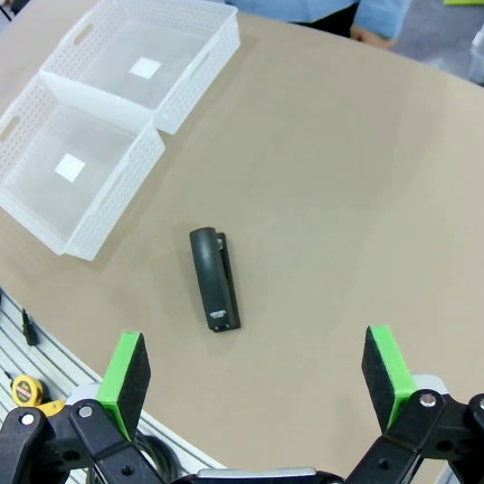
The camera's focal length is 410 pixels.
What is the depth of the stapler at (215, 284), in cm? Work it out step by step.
Actual span ≈ 11.8 cm
Edge pixels: (206, 227), (223, 331)
Apparent span = √((223 − 206)² + (331 − 227)²) = 105 px
Distance = focal length × actual span / apparent span = 410 × 11.8 / 105 = 46.1 cm
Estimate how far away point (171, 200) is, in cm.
53.6
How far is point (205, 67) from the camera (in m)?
0.551
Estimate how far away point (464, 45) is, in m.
1.591
